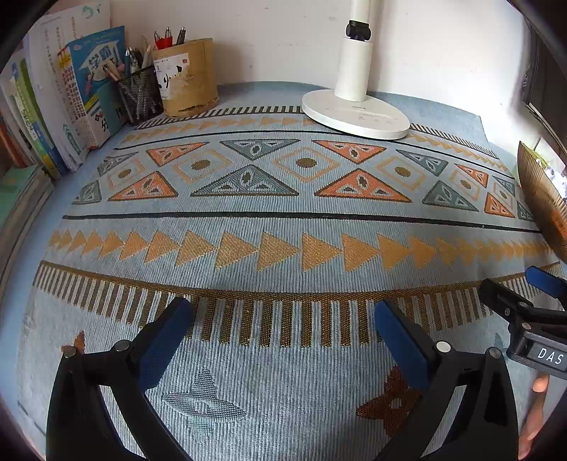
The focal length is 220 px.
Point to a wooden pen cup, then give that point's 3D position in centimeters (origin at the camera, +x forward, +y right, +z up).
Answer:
(186, 78), at (22.0, -13.0, 21.7)

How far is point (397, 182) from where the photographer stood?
17.6 centimetres

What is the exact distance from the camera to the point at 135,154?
0.700 ft

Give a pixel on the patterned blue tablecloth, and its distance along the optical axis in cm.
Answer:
[284,227], 14.4 cm

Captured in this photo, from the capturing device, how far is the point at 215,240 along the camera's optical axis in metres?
0.138

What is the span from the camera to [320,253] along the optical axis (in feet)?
0.434

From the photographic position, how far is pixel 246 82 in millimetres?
311

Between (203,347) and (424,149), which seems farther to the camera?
(424,149)

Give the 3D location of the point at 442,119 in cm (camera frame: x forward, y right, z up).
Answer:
(28.9, 31.4, 22.8)

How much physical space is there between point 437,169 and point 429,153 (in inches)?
1.39

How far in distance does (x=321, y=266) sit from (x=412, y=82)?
0.399 metres

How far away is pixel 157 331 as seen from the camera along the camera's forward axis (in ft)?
0.239

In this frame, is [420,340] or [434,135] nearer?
[420,340]

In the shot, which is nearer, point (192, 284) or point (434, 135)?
point (192, 284)

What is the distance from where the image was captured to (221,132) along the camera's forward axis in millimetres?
228

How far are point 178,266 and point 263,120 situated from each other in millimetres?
205

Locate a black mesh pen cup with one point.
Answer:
(140,94)

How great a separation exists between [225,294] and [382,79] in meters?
0.411

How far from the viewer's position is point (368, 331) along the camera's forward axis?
0.102m

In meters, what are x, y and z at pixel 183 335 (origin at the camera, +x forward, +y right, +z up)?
(0.093, -0.049, -0.050)
